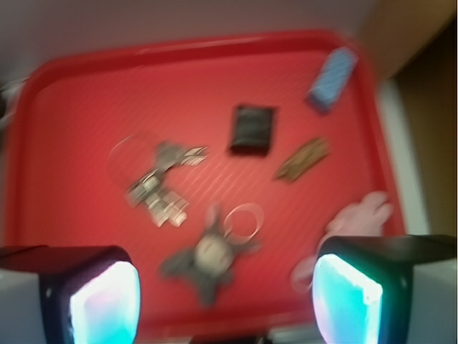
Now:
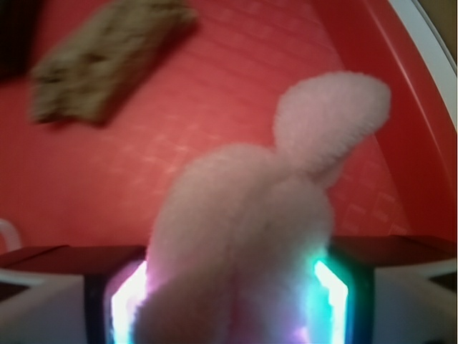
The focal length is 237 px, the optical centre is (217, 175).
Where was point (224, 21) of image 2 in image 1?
[331, 153]
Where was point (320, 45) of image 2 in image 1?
[362, 167]
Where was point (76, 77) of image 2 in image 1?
[292, 168]
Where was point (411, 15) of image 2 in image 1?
[402, 155]
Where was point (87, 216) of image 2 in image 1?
[281, 208]
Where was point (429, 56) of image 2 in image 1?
[404, 174]
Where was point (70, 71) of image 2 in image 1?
[291, 166]
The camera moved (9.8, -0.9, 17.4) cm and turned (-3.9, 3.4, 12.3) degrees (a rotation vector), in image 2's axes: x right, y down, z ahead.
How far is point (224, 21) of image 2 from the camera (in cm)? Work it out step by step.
In image 1: (331, 153)
Lens distortion: too large to triangulate
Depth by eye ≈ 8.5 cm
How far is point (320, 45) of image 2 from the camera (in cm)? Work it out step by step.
In image 1: (362, 167)
Lens distortion: too large to triangulate
Depth by eye ≈ 8.5 cm
